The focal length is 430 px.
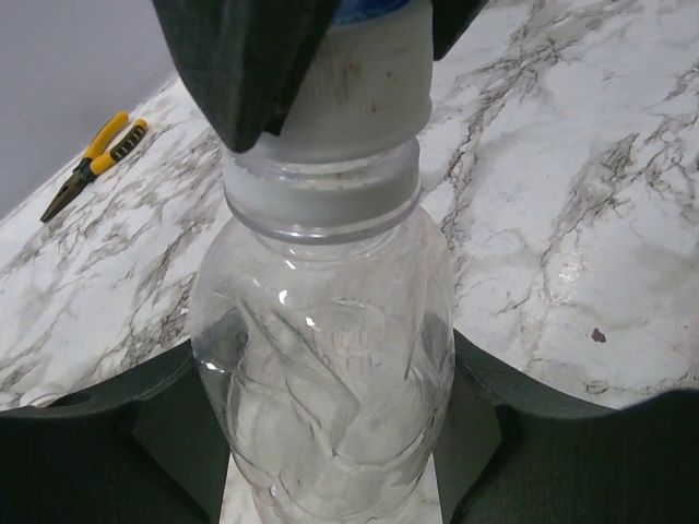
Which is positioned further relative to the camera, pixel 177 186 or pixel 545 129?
pixel 177 186

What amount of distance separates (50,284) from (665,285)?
0.544 meters

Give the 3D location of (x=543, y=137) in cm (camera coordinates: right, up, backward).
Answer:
(15.8, 10.8, -35.3)

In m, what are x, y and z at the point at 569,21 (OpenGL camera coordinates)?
(0.208, 0.237, -0.407)

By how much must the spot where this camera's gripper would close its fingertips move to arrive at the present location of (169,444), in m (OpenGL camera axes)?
(-0.030, -0.017, 0.064)

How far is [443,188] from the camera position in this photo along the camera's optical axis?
0.358 meters

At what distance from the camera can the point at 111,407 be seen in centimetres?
6.8

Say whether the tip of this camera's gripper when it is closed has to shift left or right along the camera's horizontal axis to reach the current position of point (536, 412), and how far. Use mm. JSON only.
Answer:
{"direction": "right", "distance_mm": 35}

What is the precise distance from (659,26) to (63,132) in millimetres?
650

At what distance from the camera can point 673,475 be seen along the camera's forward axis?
0.119ft

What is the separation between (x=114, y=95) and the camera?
544 millimetres

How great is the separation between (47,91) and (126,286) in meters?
0.278

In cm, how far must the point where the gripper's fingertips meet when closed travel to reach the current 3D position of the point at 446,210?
22.4

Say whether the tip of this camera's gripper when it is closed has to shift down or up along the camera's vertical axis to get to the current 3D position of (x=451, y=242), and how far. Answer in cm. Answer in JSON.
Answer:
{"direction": "up", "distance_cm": 3.8}

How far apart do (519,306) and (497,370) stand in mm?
219

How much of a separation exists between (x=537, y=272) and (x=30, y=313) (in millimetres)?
479

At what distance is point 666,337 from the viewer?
260mm

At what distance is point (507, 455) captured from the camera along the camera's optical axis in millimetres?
65

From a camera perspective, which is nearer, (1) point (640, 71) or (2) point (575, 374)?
(2) point (575, 374)

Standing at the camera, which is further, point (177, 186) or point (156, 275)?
point (177, 186)

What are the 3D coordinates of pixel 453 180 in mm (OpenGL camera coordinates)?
(84, 73, -359)

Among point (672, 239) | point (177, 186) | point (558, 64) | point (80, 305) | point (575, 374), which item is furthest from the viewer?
point (177, 186)

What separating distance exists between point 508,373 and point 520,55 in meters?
0.406

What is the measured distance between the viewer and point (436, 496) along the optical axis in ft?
0.840

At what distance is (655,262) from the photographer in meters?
0.282

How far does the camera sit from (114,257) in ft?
1.422

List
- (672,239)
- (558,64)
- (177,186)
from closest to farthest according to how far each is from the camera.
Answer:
(672,239), (558,64), (177,186)
